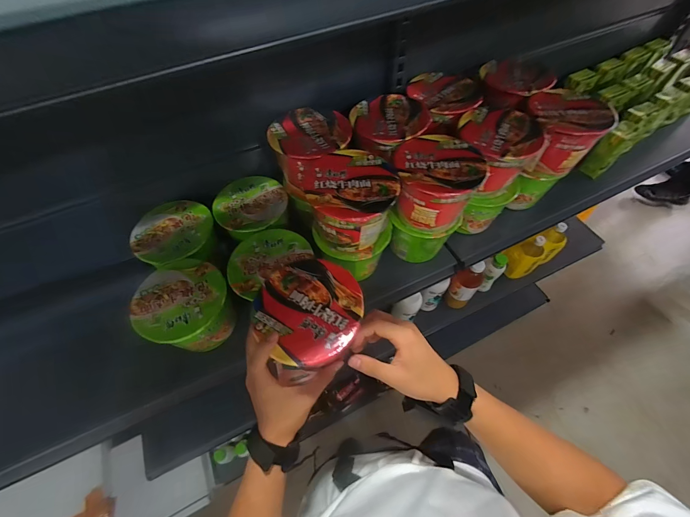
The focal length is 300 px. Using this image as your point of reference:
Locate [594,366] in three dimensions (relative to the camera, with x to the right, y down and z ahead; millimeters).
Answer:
(1164, 503, 1397)

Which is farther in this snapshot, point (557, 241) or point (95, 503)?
point (557, 241)

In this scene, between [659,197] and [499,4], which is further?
[659,197]

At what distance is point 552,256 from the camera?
1.020 metres

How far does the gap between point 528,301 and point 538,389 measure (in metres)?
0.418

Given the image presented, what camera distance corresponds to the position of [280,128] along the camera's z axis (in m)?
0.488

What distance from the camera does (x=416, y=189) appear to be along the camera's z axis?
1.379 feet

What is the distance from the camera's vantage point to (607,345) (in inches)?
55.69

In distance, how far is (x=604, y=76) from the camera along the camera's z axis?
747 mm

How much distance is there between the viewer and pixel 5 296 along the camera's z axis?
0.549 m

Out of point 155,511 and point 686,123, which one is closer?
point 686,123

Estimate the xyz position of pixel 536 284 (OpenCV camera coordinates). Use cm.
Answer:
(98.0, 13.1, 153.3)

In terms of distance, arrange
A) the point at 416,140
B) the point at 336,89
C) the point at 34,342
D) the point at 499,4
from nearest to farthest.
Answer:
1. the point at 416,140
2. the point at 336,89
3. the point at 34,342
4. the point at 499,4

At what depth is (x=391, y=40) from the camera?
0.484m

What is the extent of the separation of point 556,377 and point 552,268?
591 millimetres

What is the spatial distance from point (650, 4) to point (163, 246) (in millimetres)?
1204

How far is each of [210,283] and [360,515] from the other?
1.159 feet

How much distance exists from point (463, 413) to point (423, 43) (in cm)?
83.7

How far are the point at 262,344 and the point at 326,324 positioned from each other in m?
0.074

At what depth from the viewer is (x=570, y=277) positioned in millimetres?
1483

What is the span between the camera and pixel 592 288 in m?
1.466

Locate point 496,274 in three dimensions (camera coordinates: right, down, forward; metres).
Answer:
(0.498, 0.052, 0.981)

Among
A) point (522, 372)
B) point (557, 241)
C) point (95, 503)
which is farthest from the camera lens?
point (522, 372)
